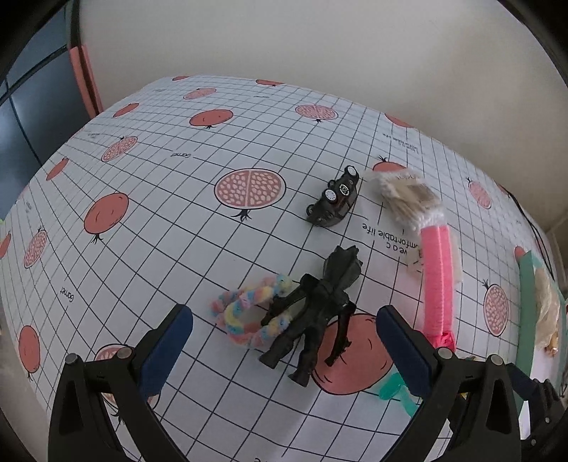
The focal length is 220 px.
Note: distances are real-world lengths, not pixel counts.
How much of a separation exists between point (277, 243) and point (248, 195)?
0.061 metres

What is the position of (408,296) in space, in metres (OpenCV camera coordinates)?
(0.109, 0.045, 0.164)

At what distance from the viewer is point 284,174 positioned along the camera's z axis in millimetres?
228

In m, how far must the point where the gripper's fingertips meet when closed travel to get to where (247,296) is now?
0.025

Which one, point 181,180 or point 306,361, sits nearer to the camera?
point 306,361

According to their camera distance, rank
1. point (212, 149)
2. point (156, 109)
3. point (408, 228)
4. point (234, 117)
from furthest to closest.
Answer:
point (156, 109) → point (234, 117) → point (212, 149) → point (408, 228)

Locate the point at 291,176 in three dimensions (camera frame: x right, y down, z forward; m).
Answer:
(0.010, -0.074, 0.227)

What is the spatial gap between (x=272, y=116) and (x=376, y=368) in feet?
1.135

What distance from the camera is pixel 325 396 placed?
12.3cm

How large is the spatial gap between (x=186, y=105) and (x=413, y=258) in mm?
440

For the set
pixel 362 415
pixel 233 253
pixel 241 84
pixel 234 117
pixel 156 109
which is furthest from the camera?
pixel 241 84

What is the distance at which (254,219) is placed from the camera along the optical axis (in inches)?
7.67

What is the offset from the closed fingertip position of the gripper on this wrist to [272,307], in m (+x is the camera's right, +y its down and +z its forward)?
(-0.007, 0.007, 0.009)

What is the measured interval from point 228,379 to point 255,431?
44 mm

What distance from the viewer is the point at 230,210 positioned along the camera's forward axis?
0.198 metres

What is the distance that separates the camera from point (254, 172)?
0.227m

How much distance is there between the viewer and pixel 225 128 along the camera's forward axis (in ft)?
0.900

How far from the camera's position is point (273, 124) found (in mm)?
284

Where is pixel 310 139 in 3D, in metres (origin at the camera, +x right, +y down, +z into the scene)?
(0.037, -0.141, 0.268)

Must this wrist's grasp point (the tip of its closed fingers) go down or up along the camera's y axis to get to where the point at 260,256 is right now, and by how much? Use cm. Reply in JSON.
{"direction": "up", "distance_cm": 2.5}

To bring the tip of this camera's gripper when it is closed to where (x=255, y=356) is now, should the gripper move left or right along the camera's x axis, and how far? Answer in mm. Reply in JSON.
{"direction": "left", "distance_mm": 19}

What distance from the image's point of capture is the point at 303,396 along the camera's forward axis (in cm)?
12.3

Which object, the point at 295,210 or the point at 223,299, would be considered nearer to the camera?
the point at 223,299

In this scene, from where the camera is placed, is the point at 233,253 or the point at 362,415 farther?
the point at 233,253

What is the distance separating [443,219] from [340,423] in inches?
8.38

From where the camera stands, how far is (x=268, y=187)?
0.708 feet

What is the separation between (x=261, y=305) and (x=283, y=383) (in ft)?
0.196
